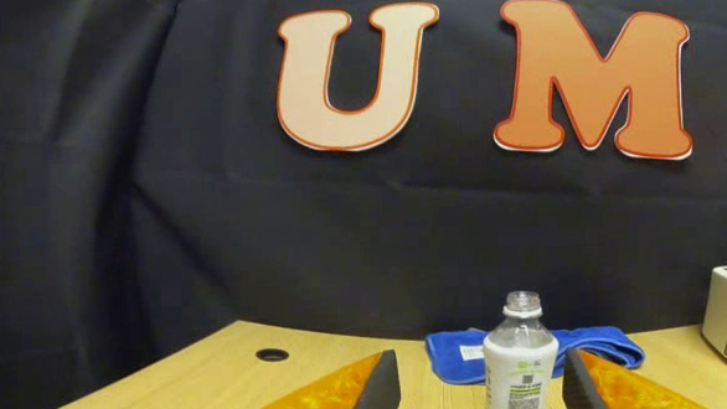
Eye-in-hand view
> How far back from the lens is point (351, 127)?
25.7 inches
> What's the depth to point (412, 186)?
24.6 inches
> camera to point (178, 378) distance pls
19.2 inches
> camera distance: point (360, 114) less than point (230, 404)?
no
